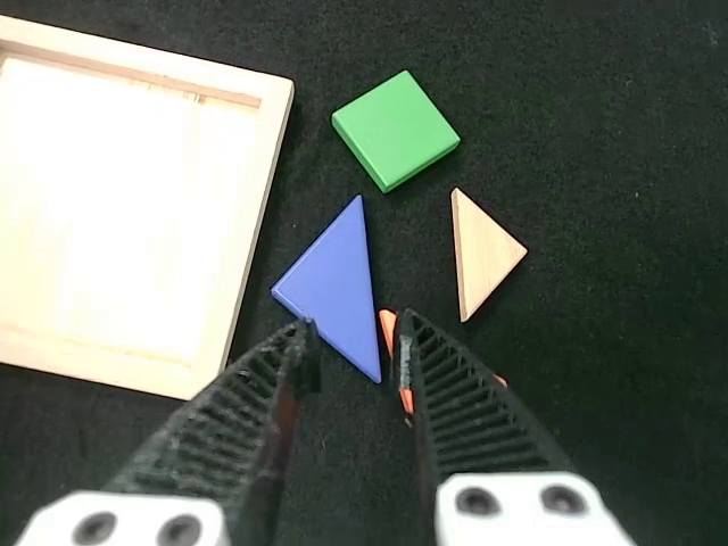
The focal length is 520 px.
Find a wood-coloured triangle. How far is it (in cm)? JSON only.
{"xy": [480, 254], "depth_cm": 18.6}
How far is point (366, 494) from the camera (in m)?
0.170
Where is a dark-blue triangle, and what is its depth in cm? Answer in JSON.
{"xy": [336, 284], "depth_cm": 17.7}
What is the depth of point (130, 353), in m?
0.173
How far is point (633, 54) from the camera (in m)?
0.219
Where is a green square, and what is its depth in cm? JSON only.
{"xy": [396, 129], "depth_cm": 19.2}
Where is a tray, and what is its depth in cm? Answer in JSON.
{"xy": [256, 217], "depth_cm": 18.5}
